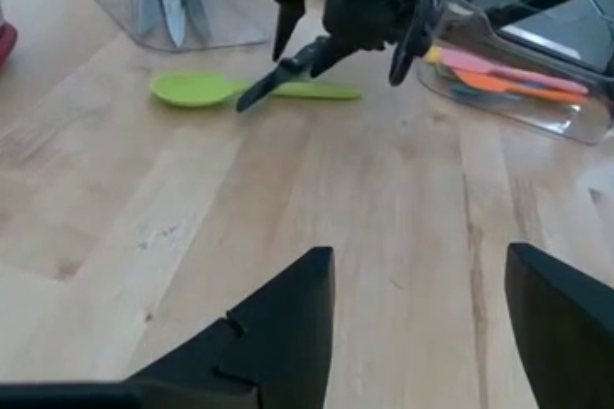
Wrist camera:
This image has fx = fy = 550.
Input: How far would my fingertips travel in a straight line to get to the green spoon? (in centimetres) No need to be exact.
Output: 37 cm
